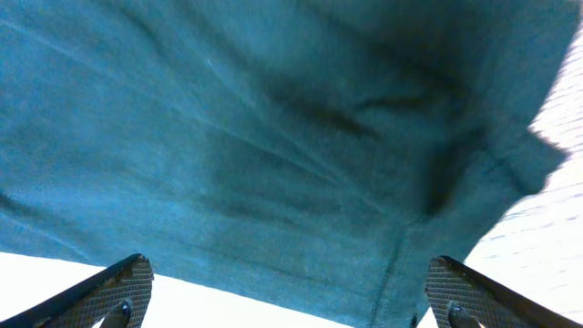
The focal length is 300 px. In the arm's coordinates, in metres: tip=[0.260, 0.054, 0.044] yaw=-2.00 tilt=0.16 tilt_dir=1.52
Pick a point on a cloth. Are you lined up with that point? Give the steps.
Cloth: pixel (282, 144)
Where the gripper would land: (306, 182)
Error right in the image ≈ -0.011 m
Error up in the image ≈ 0.019 m
Image right, in the arm's axes = (cos(yaw), sin(yaw)) = (cos(-2.00), sin(-2.00)) = (-0.416, -0.909)
Image up, in the arm's axes = (-sin(yaw), cos(yaw)) = (0.909, -0.416)
Move = error right × image right + error up × image up = -0.011 × (-0.416, -0.909) + 0.019 × (0.909, -0.416) = (0.022, 0.002) m
New position = tip + move = (0.260, 0.054) + (0.022, 0.002) = (0.282, 0.056) m
Length of the move = √(0.022² + 0.002²) = 0.022 m
Lined up (within 0.02 m)? 0.022 ≥ 0.02, so no
